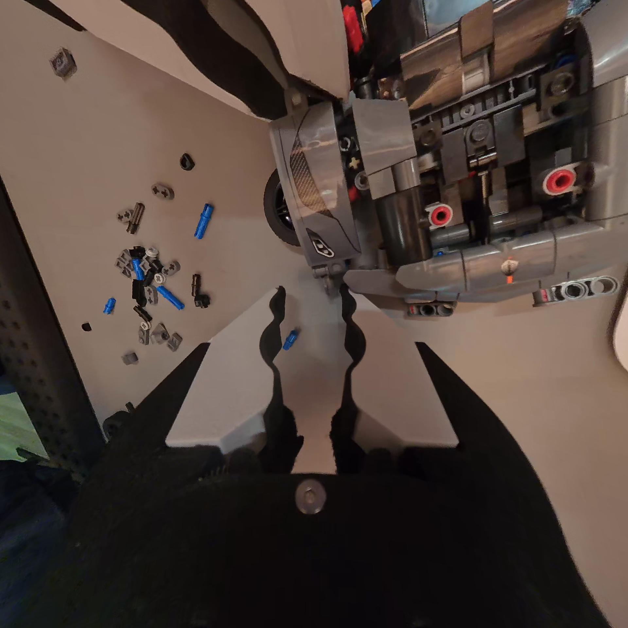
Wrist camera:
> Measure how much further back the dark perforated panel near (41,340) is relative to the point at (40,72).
Roughly 83 millimetres
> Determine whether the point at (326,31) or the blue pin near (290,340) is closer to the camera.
The point at (326,31)
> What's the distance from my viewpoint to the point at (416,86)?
Roughly 83 millimetres
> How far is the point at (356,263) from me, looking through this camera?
Roughly 145 millimetres
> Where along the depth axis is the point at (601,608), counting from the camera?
Roughly 165 millimetres
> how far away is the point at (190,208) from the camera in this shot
Roughly 174 millimetres
